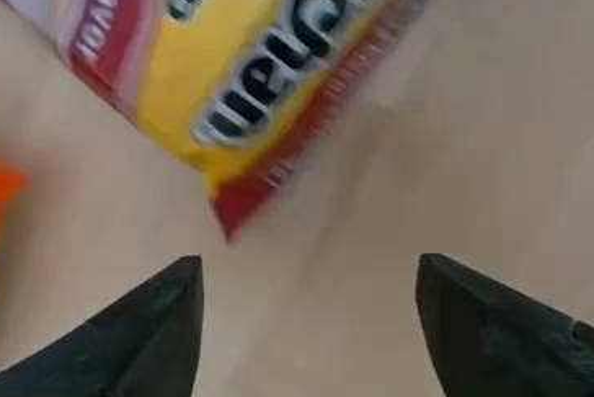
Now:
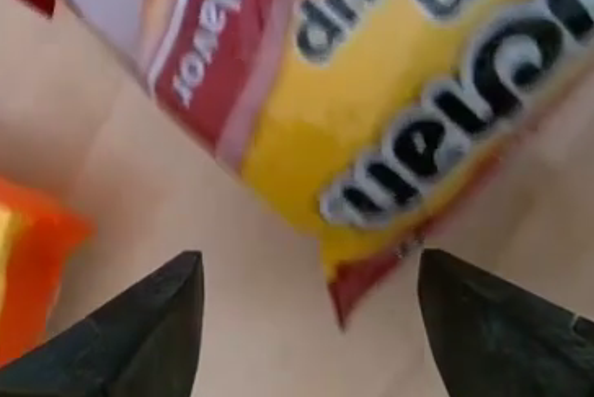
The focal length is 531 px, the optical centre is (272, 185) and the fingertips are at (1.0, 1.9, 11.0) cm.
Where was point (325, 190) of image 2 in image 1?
[194, 116]
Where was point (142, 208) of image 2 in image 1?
[67, 168]
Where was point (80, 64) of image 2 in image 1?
[11, 55]
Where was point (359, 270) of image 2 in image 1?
[237, 188]
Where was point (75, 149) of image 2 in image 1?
[10, 126]
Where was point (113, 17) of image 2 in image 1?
[30, 0]
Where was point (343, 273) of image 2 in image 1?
[223, 191]
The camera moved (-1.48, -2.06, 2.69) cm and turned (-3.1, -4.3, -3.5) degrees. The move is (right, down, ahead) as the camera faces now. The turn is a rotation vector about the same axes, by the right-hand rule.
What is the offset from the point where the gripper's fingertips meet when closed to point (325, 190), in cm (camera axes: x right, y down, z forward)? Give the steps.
Match in image 1: (194, 116)
Lens distortion: small
Without the rotation = (194, 116) rotated by (3.1, 4.3, 3.5) degrees = (239, 84)
Parallax in y = 84 − 190 = -106 px
Pixels from centre = 84 − 185 = -101 px
Depth = (focal length × move down − pixels from centre × move ahead) / parallax = (531 × (-2.06) − (-101) × 2.69) / (-106) = (-1093.86 − (-271.69)) / (-106) = -822.17 / (-106) = 7.8 cm
Right of the camera = (x − centre x) × depth / focal length = (325 − 272) × 7.8 / 531 = 0.8 cm
Down from the camera = (y − centre y) × depth / focal length = (190 − 185) × 7.8 / 531 = 0.1 cm
From the fingertips = (right, down, depth) − fingertips = (0.8, 0.1, 7.8) − (1.0, 1.9, 11.0) = (-0.2, -1.8, -3.2) cm
Would closing now pinch that exact spot? no
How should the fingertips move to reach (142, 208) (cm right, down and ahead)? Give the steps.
Match in image 1: (67, 168)
Lens distortion: small
Without the rotation = (67, 168) rotated by (3.1, 4.3, 3.5) degrees = (113, 129)
Parallax in y = 129 − 208 = -79 px
Pixels from centre = 129 − 185 = -56 px
Depth = (focal length × move down − pixels from centre × move ahead) / parallax = (531 × (-2.06) − (-56) × 2.69) / (-79) = (-1093.86 − (-150.64)) / (-79) = -943.22 / (-79) = 11.9 cm
Right of the camera = (x − centre x) × depth / focal length = (142 − 272) × 11.9 / 531 = -2.9 cm
Down from the camera = (y − centre y) × depth / focal length = (208 − 185) × 11.9 / 531 = 0.5 cm
From the fingertips = (right, down, depth) − fingertips = (-2.9, 0.5, 11.9) − (1.0, 1.9, 11.0) = (-3.9, -1.4, 0.9) cm
Would closing now pinch that exact spot? maybe
